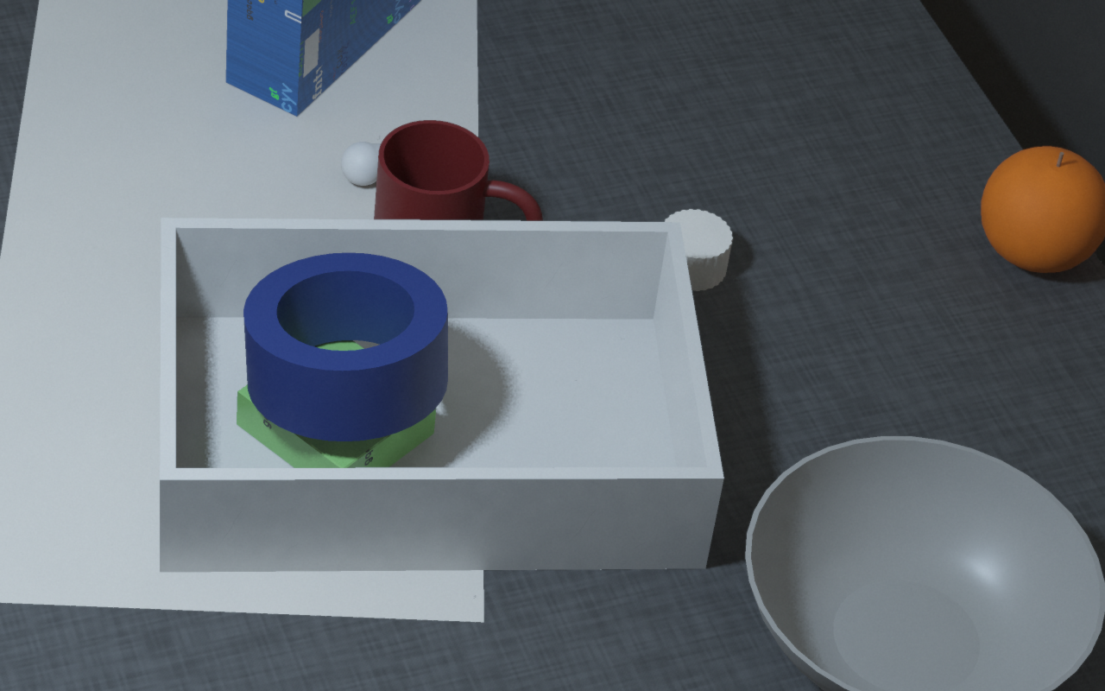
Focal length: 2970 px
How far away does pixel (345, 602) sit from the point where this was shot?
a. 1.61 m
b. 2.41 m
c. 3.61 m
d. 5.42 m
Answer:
a.
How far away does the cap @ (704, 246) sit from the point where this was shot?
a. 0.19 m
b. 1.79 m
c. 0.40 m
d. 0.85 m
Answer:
b.
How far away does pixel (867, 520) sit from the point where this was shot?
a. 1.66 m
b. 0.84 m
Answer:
a.
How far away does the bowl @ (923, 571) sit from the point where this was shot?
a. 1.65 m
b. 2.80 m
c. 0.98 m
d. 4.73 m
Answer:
a.
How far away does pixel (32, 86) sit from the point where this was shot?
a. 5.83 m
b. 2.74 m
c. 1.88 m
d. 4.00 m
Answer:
c.
